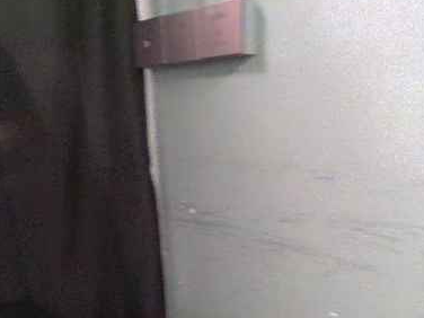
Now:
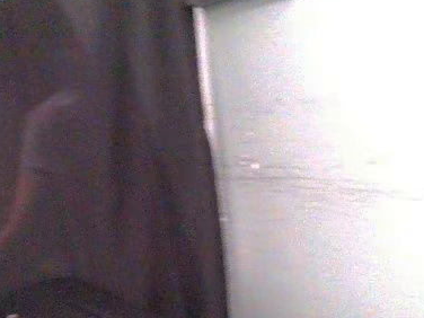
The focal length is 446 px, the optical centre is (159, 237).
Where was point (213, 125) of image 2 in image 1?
[157, 172]
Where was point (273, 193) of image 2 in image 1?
[206, 236]
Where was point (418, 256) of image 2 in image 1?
[317, 302]
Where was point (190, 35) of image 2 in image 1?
[139, 92]
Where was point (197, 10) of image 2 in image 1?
[147, 72]
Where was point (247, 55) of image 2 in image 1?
[188, 116]
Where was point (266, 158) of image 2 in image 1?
[201, 205]
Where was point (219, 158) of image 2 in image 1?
[162, 200]
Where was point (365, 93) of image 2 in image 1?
[280, 163]
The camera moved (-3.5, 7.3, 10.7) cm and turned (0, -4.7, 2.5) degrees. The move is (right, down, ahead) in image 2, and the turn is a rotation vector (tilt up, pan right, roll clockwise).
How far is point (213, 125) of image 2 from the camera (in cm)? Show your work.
In image 1: (157, 172)
Lens distortion: small
With the camera's turn undone = (157, 172) rotated by (0, 4.7, -2.5) degrees = (191, 171)
Shift in y = 171 - 125 = 46 px
Pixels from centre = 171 - 237 = -66 px
Depth = (focal length * move down - pixels from centre * move ahead) / shift = (446 * 7.3 - (-66) * 10.7) / 46 = (3255.8 - (-706.2)) / 46 = 3962 / 46 = 86.1 cm
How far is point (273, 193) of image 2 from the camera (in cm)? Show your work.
In image 1: (206, 236)
Lens distortion: small
With the camera's turn undone = (206, 236) rotated by (0, 4.7, -2.5) degrees = (243, 233)
Shift in y = 233 - 193 = 40 px
Pixels from centre = 233 - 237 = -4 px
Depth = (focal length * move down - pixels from centre * move ahead) / shift = (446 * 7.3 - (-4) * 10.7) / 40 = (3255.8 - (-42.8)) / 40 = 3298.6 / 40 = 82.5 cm
